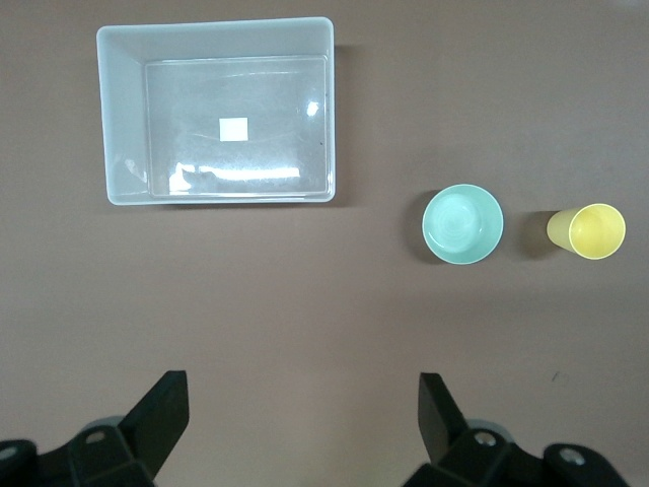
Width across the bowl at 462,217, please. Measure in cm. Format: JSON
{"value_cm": 12.2}

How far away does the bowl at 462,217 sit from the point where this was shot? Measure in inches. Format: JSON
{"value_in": 24.6}

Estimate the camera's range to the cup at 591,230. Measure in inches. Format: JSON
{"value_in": 22.7}

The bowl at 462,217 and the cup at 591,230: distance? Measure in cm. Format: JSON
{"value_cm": 18.3}

